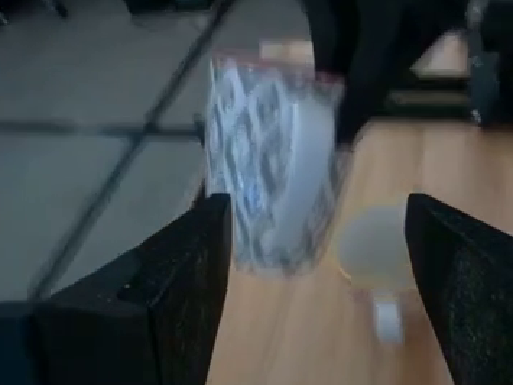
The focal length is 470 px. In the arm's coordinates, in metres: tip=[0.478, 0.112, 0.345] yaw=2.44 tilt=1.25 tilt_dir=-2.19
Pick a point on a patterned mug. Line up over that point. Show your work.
Patterned mug: pixel (270, 164)
Where the gripper would land: below the picture
Error right in the picture ≈ -0.031 m
Error up in the picture ≈ 0.088 m
Picture right, in the arm's axes = (cos(yaw), sin(yaw)) = (cos(2.44), sin(2.44)) = (-0.764, 0.645)
Picture up, in the arm's axes = (-sin(yaw), cos(yaw)) = (-0.645, -0.764)
Move = error right · picture right + error up · picture up = -0.031 · (-0.764, 0.645) + 0.088 · (-0.645, -0.764) = (-0.033, -0.087) m
Target = tip + move = (0.478, 0.112) + (-0.033, -0.087) = (0.445, 0.025) m
Length of the move = √((-0.033)² + (-0.087)²) = 0.093 m
Lined up before moving (within 0.02 m)? 0.093 ≥ 0.02, so no
